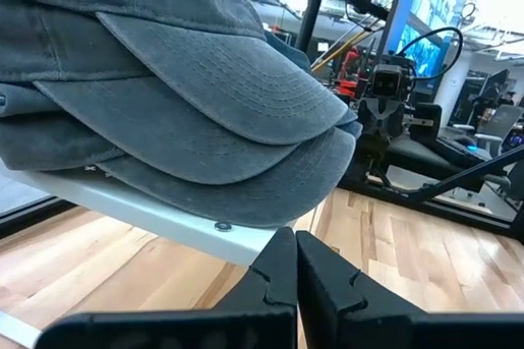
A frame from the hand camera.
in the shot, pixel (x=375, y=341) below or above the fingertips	below
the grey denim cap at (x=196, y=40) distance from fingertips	5.3 inches
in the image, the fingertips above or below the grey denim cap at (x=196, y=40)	below
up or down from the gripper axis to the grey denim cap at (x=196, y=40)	up
